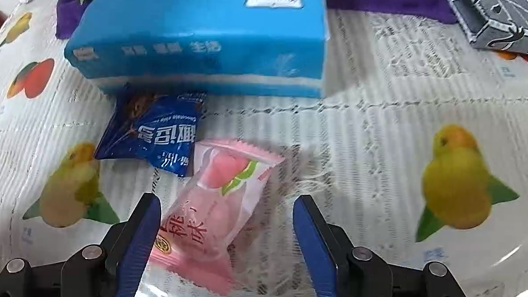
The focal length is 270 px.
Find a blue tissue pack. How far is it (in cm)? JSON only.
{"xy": [208, 22], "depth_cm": 12.2}
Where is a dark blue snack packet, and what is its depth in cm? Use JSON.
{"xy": [152, 133], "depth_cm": 14.8}
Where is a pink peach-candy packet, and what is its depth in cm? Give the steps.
Pixel: (217, 214)
Endpoints: (177, 196), (246, 223)
Span in the image = √((246 − 177)² + (223 − 196)²) = 74 px
True span ≈ 3.3 cm
Depth = focal length × true span / span in the image = 270 × 3.3 / 74 = 12.0 cm
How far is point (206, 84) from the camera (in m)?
0.157
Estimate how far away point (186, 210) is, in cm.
11.4
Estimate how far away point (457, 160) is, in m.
0.115
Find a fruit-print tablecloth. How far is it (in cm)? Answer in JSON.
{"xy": [376, 138], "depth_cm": 13.5}
